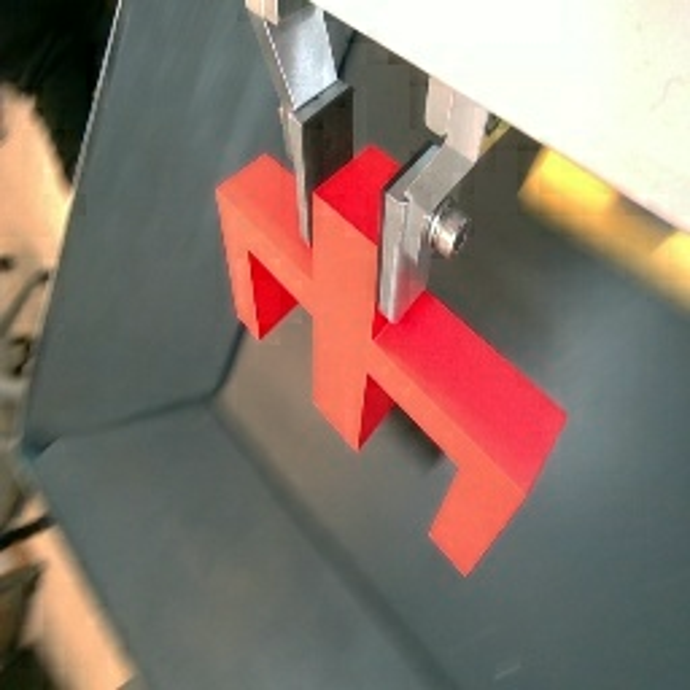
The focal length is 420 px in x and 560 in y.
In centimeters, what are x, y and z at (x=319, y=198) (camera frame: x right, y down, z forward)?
(-0.6, -3.6, 13.9)

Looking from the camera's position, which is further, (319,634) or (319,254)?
(319,634)

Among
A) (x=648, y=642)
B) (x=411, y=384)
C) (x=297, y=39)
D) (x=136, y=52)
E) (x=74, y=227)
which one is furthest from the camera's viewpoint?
(x=74, y=227)

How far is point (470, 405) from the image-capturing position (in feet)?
0.451

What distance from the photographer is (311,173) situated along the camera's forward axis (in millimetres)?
141

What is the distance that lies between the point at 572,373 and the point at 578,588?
0.474 feet

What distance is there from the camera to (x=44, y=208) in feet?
10.493

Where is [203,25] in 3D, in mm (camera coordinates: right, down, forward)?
(-134, -239, 417)

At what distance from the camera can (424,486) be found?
0.432 metres

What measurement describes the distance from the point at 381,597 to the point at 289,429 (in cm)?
17.5

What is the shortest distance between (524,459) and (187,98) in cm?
43.1

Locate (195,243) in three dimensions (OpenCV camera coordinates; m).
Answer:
(-0.164, -0.087, 0.484)

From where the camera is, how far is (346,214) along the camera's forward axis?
13.4 cm

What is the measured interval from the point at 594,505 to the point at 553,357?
102 millimetres

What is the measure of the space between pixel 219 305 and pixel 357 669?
1.116ft

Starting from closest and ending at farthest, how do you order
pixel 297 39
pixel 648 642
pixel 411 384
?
pixel 297 39, pixel 411 384, pixel 648 642

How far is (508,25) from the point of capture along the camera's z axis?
68mm

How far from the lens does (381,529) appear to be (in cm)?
45.6

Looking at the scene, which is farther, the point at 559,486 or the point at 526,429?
the point at 559,486

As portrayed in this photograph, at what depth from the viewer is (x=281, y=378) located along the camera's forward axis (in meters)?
0.510

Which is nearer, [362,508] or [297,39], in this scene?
[297,39]

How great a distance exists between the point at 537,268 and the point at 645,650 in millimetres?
257

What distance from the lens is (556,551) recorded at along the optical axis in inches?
14.85
